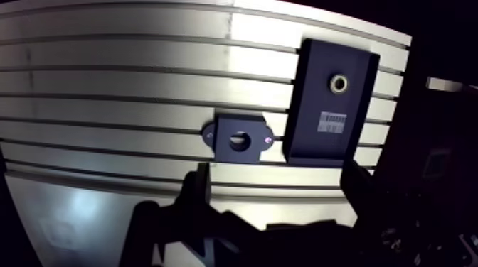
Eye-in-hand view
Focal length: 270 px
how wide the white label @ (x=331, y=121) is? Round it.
approx. 0.04 m
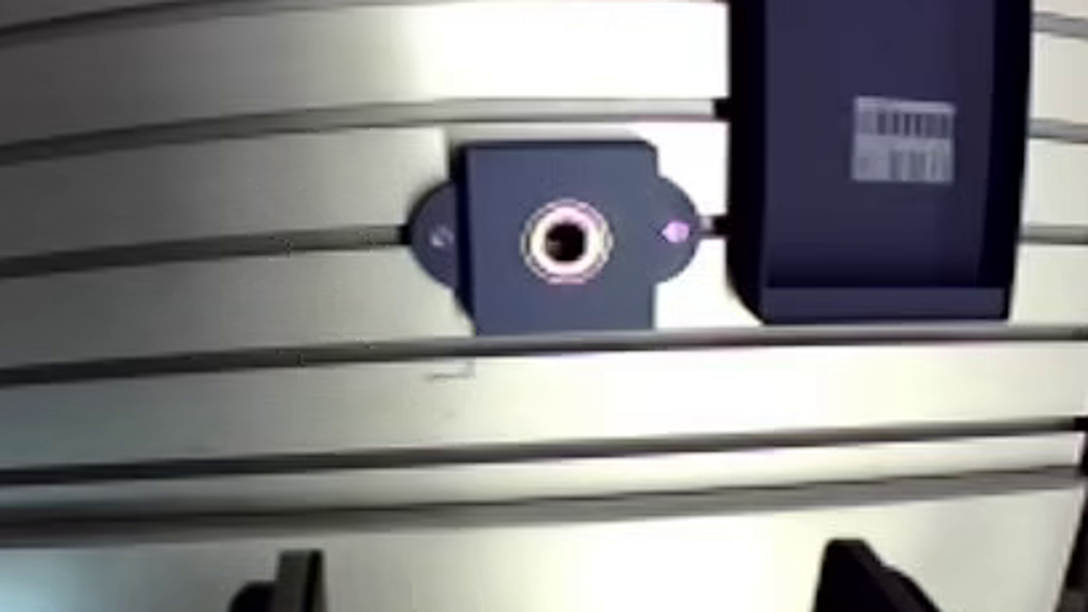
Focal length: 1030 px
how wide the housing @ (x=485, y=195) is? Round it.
approx. 0.08 m
